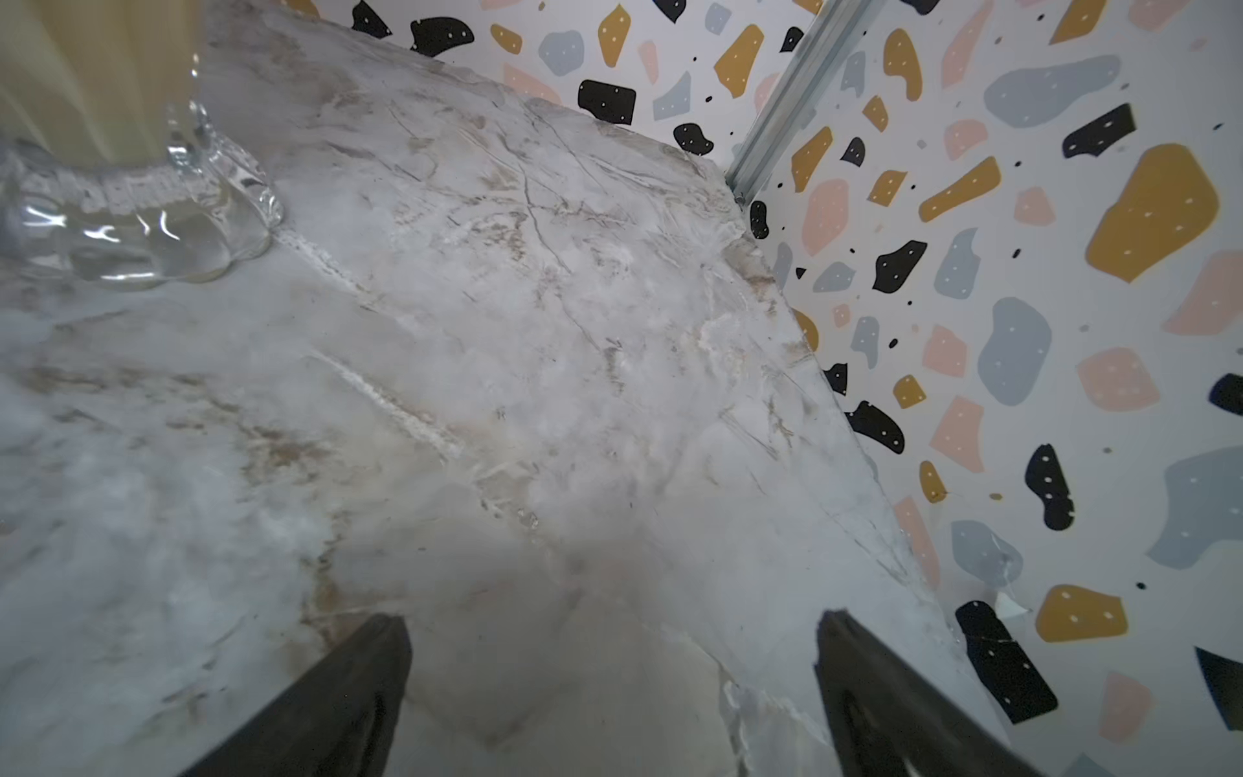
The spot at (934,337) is 4.5 cm above the tabletop.
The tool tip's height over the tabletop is 6.7 cm.
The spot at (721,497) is 0.0 cm above the tabletop.
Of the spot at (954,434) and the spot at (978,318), the spot at (978,318) is higher.
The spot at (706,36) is 7.8 cm above the tabletop.
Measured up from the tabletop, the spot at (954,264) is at 8.0 cm.
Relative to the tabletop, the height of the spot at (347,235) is 0.0 cm.
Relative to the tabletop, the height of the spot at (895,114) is 11.3 cm.
